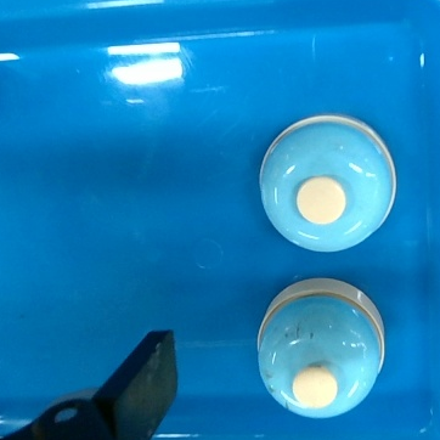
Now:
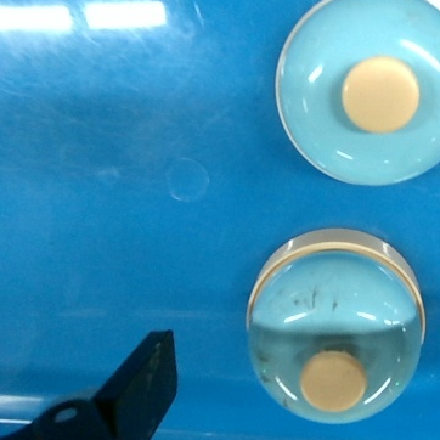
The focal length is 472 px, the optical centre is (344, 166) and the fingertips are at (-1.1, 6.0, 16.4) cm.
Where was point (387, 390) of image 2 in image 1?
[355, 391]
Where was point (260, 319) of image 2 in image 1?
[265, 347]
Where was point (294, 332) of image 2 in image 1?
[287, 355]
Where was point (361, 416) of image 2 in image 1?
[339, 410]
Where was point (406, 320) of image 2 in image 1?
[367, 341]
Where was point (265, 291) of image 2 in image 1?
[267, 327]
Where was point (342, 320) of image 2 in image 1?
[317, 345]
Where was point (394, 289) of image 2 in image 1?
[357, 320]
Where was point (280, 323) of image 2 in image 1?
[277, 350]
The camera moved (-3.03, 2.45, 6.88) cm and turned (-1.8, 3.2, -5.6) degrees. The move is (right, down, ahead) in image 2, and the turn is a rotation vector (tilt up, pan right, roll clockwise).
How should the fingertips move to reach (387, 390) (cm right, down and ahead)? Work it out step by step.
Same point in image 1: (355, 391)
Lens distortion: small
Without the rotation = (355, 391) rotated by (1.8, -3.2, 5.6) degrees = (308, 372)
Shift in x = 308 - 387 = -79 px
Pixels from centre = 308 - 344 = -36 px
Depth = (focal length * move right - pixels from centre * move ahead) / shift = (472 * (-3.03) - (-36) * 6.88) / (-79) = (-1430.16 - (-247.68)) / (-79) = -1182.48 / (-79) = 15.0 cm
Right of the camera = (x - centre x) * depth / focal length = (387 - 344) * 15.0 / 472 = 1.4 cm
Down from the camera = (y - centre y) * depth / focal length = (390 - 166) * 15.0 / 472 = 7.1 cm
From the fingertips = (right, down, depth) - fingertips = (1.4, 7.1, 15.0) - (-1.1, 6.0, 16.4) = (2.5, 1.1, -1.4) cm
Between the fingers? maybe
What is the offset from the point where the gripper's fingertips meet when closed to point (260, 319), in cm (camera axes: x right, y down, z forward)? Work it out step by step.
Same point in image 1: (265, 347)
Lens distortion: small
Without the rotation = (265, 347) rotated by (1.8, -3.2, 5.6) degrees = (222, 322)
Shift in x = 222 - 260 = -38 px
Pixels from centre = 222 - 344 = -122 px
Depth = (focal length * move right - pixels from centre * move ahead) / shift = (472 * (-3.03) - (-122) * 6.88) / (-38) = (-1430.16 - (-839.36)) / (-38) = -590.8 / (-38) = 15.5 cm
Right of the camera = (x - centre x) * depth / focal length = (260 - 344) * 15.5 / 472 = -2.8 cm
Down from the camera = (y - centre y) * depth / focal length = (319 - 166) * 15.5 / 472 = 5.0 cm
From the fingertips = (right, down, depth) - fingertips = (-2.8, 5.0, 15.5) - (-1.1, 6.0, 16.4) = (-1.7, -1.0, -0.9) cm
Between the fingers? yes
